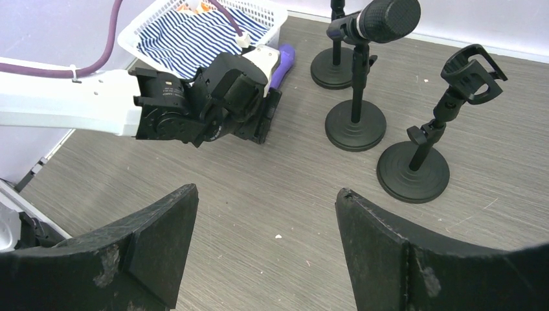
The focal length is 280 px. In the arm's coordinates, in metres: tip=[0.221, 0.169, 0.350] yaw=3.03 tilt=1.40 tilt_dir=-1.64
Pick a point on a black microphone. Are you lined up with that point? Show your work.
Black microphone: at (386, 22)
Spot straight below the gripper: (312, 276)
Offset right in the image ≈ 0.103 m
Offset up in the image ≈ 0.180 m
Image right, in the arm's axes = (cos(yaw), sin(yaw)) = (cos(3.03), sin(3.03)) = (-0.994, 0.111)
Image up, in the arm's axes = (-sin(yaw), cos(yaw)) = (-0.111, -0.994)
Move = offset right × image right + offset up × image up = 0.103 × (-0.994, 0.111) + 0.180 × (-0.111, -0.994) = (-0.122, -0.167) m
Goal = tip + move = (0.221, 0.169) + (-0.122, -0.167) = (0.099, 0.002) m
Length of the move = √((-0.122)² + (-0.167)²) = 0.207 m
Lined up (within 0.02 m)? 0.207 ≥ 0.02, so no
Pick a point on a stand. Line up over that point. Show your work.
Stand: at (412, 165)
Spot straight below the gripper: (312, 276)
Offset right in the image ≈ 0.174 m
Offset up in the image ≈ 0.155 m
Image right, in the arm's axes = (cos(yaw), sin(yaw)) = (cos(3.03), sin(3.03)) = (-0.994, 0.111)
Image up, in the arm's axes = (-sin(yaw), cos(yaw)) = (-0.111, -0.994)
Move = offset right × image right + offset up × image up = 0.174 × (-0.994, 0.111) + 0.155 × (-0.111, -0.994) = (-0.190, -0.135) m
Goal = tip + move = (0.221, 0.169) + (-0.190, -0.135) = (0.031, 0.034) m
Length of the move = √((-0.190)² + (-0.135)²) = 0.233 m
Already lined up (within 0.02 m)? 0.233 ≥ 0.02, so no
